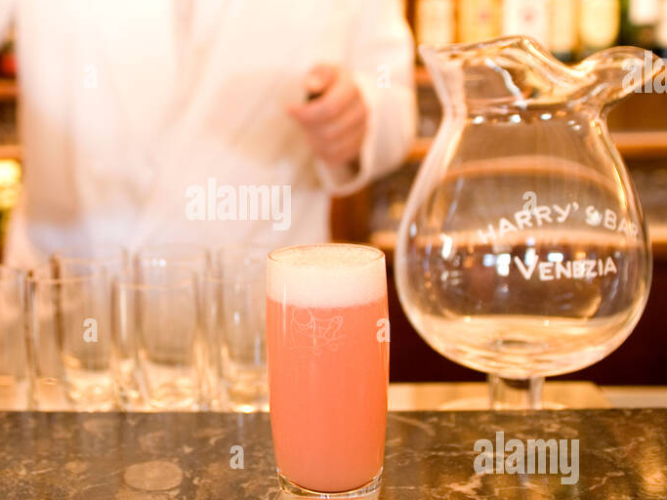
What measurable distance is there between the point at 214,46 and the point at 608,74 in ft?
3.45

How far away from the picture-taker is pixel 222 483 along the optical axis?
2.30 ft

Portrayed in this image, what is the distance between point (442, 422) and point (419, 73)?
2045mm

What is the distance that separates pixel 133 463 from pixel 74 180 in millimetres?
1137

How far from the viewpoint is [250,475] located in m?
0.72

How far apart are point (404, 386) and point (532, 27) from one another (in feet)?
5.49

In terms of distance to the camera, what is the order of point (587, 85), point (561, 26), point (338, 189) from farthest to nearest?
1. point (561, 26)
2. point (338, 189)
3. point (587, 85)

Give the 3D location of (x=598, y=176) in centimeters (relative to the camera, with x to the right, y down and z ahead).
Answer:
(25, -7, 89)

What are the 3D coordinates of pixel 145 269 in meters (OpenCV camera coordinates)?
(-0.21, 0.02, 1.01)

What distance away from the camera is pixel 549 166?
89cm

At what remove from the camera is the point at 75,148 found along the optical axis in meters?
1.76

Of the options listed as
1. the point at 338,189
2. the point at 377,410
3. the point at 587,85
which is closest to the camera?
the point at 377,410

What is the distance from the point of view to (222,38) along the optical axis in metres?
1.77

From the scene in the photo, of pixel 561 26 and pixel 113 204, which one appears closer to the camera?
pixel 113 204

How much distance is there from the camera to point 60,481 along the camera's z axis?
70cm

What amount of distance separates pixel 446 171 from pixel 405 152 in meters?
0.92

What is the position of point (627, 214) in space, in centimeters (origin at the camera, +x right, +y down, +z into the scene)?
(27, -3, 88)

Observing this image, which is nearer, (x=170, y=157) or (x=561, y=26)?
(x=170, y=157)

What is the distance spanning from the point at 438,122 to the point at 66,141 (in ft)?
4.76

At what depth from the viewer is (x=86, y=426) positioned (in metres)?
0.81

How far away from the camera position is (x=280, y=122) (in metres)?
1.82

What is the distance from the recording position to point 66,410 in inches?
34.1

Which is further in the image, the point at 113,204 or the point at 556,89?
the point at 113,204
